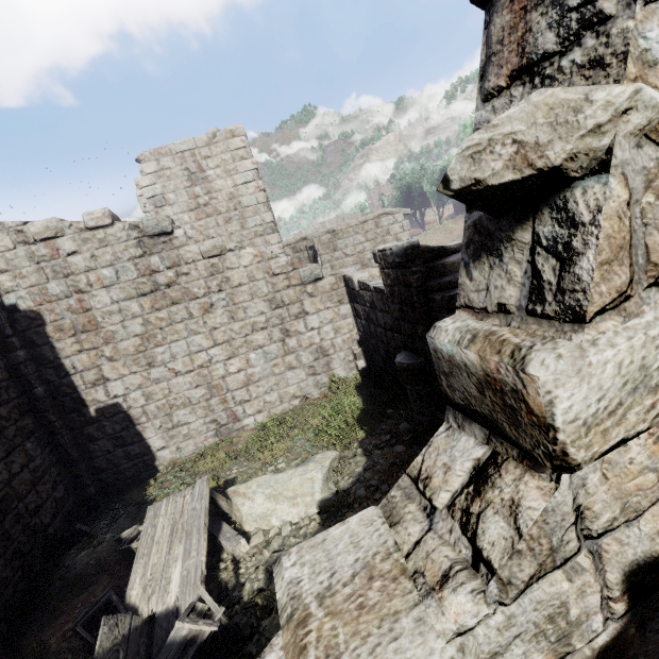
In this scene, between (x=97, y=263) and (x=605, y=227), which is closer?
(x=605, y=227)

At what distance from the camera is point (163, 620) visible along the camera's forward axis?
472 centimetres

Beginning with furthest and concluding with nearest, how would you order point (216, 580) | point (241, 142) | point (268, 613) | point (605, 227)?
point (241, 142), point (216, 580), point (268, 613), point (605, 227)

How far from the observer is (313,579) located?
1606 millimetres

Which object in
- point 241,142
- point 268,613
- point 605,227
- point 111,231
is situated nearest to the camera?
point 605,227

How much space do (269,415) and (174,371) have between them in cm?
302

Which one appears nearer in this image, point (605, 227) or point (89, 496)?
point (605, 227)

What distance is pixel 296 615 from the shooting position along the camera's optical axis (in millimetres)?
1474

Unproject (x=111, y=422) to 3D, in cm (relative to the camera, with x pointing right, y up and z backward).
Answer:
(-598, -255, -936)

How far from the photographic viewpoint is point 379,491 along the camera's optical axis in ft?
19.4

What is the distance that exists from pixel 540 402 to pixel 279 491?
6175mm

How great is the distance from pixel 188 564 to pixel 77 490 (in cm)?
605

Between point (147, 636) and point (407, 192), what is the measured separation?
5644cm

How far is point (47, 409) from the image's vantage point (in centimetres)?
868

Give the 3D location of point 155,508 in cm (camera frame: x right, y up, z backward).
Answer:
(-329, -339, -644)

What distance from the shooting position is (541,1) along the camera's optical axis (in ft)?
4.55

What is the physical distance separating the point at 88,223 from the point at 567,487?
34.6 ft

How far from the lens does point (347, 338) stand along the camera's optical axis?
35.6 feet

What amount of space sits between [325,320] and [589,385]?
944cm

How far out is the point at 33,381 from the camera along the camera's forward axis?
8.53 meters

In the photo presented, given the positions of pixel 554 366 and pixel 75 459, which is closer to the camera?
pixel 554 366

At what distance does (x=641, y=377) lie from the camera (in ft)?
4.13

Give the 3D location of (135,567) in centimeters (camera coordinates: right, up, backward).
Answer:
(-321, -394, -564)
